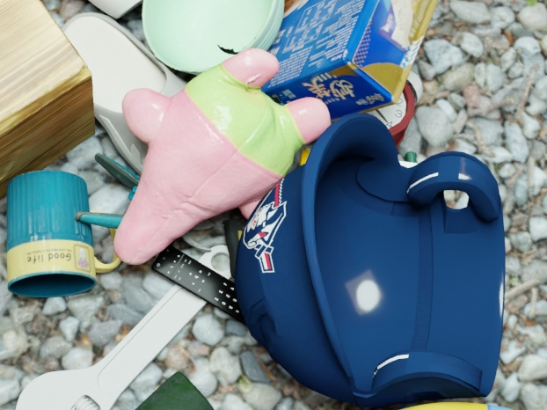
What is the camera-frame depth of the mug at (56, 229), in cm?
79.7
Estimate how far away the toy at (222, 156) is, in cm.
74.8
